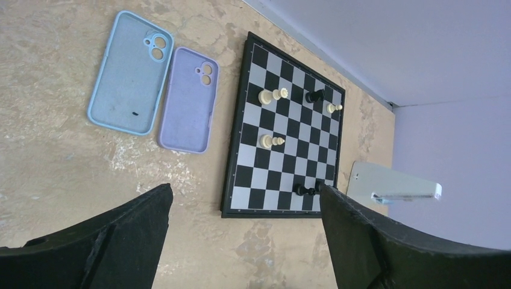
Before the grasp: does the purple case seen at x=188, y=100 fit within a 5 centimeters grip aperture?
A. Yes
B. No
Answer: B
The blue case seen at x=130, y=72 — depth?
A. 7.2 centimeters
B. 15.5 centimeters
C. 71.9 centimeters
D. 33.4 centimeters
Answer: D
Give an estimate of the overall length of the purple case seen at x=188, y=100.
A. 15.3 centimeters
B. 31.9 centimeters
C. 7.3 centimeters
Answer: A
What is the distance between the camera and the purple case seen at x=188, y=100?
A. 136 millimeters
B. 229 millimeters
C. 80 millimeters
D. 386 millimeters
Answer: D
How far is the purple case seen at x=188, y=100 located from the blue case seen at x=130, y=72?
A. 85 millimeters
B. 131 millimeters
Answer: A
